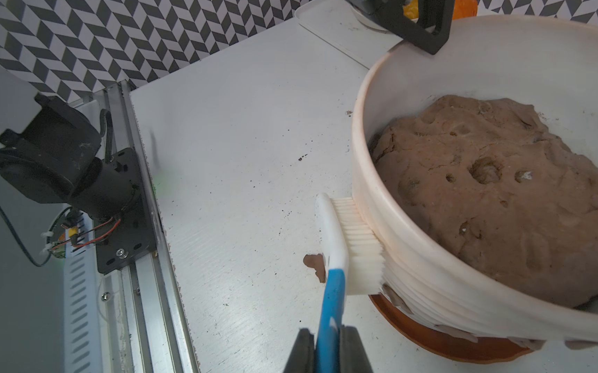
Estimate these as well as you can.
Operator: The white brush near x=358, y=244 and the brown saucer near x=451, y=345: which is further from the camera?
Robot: Looks like the brown saucer.
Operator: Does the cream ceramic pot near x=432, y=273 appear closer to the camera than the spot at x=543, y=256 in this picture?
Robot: yes
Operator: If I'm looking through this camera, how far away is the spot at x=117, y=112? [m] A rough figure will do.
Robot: It's 0.46 meters away.
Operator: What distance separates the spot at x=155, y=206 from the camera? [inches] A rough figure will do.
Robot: The camera is 13 inches from the spot at x=155, y=206.
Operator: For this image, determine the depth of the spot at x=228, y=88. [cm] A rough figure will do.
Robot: About 45 centimeters from the camera.
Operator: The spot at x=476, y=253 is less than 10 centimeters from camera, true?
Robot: no
